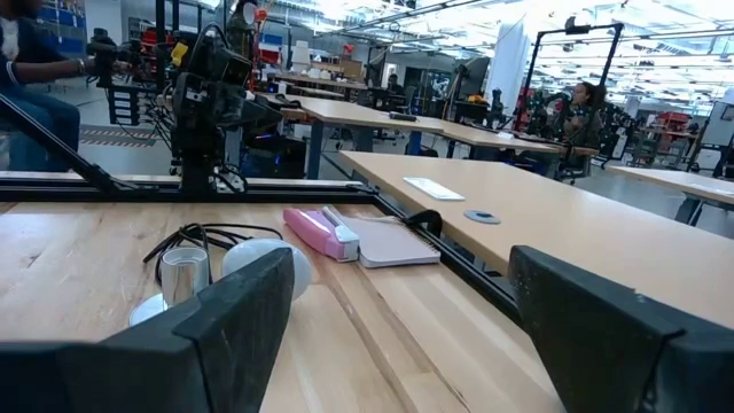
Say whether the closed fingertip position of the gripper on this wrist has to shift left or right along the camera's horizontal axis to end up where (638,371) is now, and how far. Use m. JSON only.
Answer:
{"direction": "right", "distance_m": 0.034}

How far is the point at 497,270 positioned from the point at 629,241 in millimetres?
391

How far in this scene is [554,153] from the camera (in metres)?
2.825

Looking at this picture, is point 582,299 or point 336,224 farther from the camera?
point 336,224

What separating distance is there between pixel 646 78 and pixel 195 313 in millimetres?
5606

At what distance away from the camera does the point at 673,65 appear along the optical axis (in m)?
4.220

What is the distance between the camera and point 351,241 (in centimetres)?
54.4

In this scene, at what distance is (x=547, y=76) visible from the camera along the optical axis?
397.4cm

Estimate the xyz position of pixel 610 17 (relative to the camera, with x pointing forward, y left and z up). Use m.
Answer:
(4.310, -2.830, 2.212)

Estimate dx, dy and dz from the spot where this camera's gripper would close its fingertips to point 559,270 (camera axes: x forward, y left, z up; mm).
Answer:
(-23, -34, 4)

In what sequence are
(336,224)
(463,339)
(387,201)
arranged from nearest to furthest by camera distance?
(463,339) → (336,224) → (387,201)

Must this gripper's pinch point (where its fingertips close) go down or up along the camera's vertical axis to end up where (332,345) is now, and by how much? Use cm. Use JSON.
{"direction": "down", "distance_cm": 11.9}

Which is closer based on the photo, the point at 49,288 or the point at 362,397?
the point at 362,397

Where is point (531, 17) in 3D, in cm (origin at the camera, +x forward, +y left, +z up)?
(408.3, -180.3, 208.9)

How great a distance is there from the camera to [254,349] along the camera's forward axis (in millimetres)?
85

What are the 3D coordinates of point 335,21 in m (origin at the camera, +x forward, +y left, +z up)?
(4.703, 0.404, 2.353)

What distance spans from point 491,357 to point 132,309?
0.374 meters

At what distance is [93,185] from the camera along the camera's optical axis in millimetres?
632

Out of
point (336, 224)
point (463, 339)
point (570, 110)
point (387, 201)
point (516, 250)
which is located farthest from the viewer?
point (570, 110)

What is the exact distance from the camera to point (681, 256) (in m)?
0.735

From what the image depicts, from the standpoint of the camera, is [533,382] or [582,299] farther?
[533,382]

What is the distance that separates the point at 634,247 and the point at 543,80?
3821 millimetres

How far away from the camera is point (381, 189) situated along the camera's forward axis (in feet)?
3.142

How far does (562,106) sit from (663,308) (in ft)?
11.850

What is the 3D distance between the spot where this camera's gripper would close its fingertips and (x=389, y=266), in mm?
450

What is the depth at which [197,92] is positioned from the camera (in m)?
0.536

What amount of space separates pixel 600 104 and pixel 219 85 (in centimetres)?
333.3
